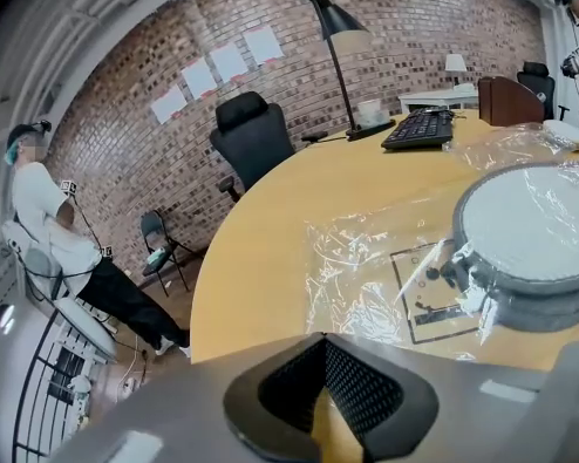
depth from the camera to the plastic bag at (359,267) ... 13.2 cm
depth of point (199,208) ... 179.1 cm
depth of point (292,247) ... 19.8 cm
